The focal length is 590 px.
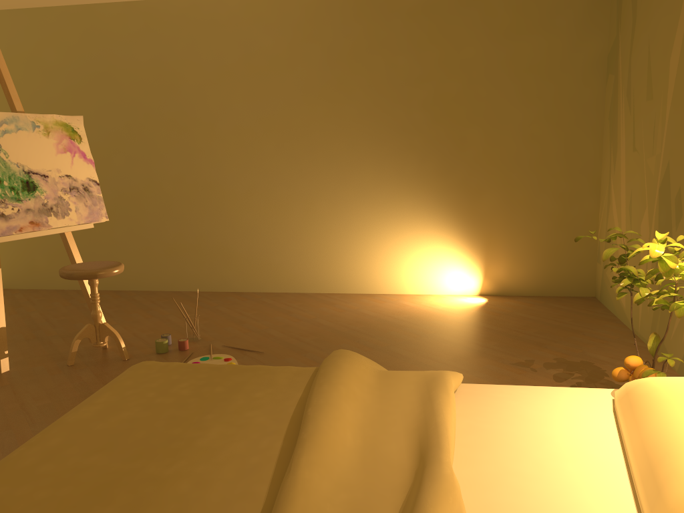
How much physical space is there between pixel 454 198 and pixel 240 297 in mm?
1906

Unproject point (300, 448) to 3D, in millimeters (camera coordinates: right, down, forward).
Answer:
(-97, 445, 1372)

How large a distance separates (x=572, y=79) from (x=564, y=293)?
1627 millimetres

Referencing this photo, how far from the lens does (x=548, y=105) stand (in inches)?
174

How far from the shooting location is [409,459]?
4.69ft

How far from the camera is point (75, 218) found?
3790mm

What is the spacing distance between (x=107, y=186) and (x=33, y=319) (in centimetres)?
132

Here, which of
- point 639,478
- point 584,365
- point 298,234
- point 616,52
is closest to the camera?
point 639,478

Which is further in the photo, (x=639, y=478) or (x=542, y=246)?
(x=542, y=246)

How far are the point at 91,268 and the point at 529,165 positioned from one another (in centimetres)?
318

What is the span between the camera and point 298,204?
4.86 meters

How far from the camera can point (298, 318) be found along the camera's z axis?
421cm

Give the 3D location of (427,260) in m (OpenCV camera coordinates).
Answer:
(0.69, 0.03, 4.78)

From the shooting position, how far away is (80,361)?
345cm

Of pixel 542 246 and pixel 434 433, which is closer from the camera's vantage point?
pixel 434 433

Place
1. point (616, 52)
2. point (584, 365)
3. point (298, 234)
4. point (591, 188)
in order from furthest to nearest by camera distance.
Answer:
point (298, 234), point (591, 188), point (616, 52), point (584, 365)

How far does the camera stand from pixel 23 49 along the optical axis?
16.4ft

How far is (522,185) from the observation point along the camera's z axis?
15.0 feet

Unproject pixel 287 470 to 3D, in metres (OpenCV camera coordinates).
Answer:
(-0.12, 0.47, 1.31)

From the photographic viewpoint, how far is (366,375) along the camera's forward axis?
76.2 inches

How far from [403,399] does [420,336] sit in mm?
1972

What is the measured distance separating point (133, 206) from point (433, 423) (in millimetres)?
4184
